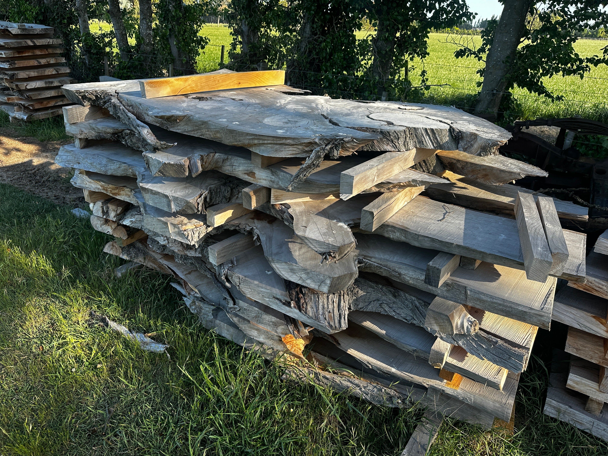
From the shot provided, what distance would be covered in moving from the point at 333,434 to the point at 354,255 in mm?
1029

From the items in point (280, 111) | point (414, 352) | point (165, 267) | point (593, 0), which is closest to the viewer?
point (414, 352)

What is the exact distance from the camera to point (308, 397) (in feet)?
8.79

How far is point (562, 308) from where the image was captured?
267 centimetres

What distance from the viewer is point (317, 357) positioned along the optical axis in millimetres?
2947

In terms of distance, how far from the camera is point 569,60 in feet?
18.5

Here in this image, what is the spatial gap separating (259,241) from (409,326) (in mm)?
1051

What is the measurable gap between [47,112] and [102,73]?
1.59 meters

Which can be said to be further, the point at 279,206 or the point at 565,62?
the point at 565,62

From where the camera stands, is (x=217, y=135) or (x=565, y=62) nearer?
(x=217, y=135)

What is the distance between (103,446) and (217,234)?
1456mm

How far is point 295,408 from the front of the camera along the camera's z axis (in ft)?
8.68

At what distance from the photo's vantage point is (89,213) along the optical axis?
4828 mm

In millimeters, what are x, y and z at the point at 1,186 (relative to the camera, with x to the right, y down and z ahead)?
(-3895, -533, 5699)

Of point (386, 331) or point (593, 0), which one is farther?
point (593, 0)

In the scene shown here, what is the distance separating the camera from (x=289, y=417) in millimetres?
2576

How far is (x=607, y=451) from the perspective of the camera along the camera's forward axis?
2.59 meters

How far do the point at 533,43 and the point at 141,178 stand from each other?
5.48 metres

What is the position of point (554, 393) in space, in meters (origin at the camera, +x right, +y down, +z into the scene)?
(1.59, 1.05, 2.82)

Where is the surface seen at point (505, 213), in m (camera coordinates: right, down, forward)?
(1.24, -0.09, 2.73)

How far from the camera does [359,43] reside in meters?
6.80

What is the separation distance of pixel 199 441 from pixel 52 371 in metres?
1.22

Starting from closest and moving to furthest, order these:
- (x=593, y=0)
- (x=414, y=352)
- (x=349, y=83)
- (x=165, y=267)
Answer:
1. (x=414, y=352)
2. (x=165, y=267)
3. (x=593, y=0)
4. (x=349, y=83)
